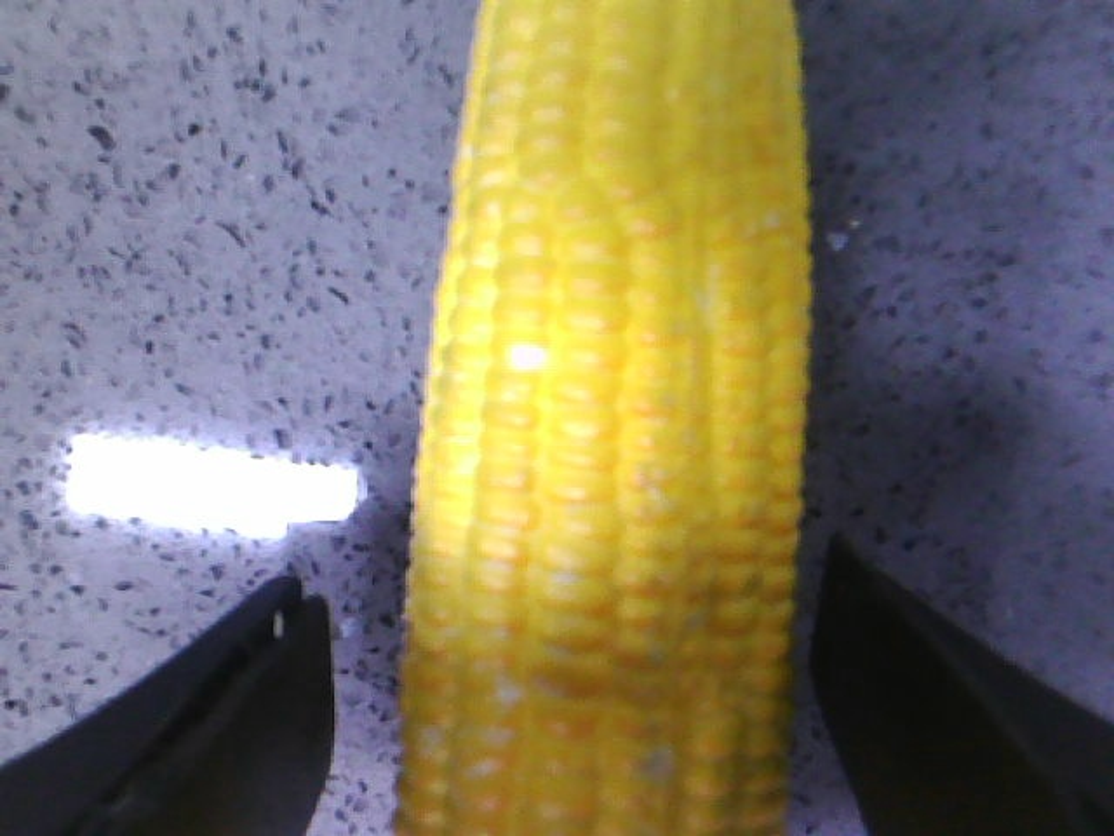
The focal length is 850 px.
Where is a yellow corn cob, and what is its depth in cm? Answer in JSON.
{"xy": [610, 488], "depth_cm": 8.8}
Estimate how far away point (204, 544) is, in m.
0.14
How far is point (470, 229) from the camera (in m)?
0.09
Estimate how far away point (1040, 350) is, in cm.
13.4
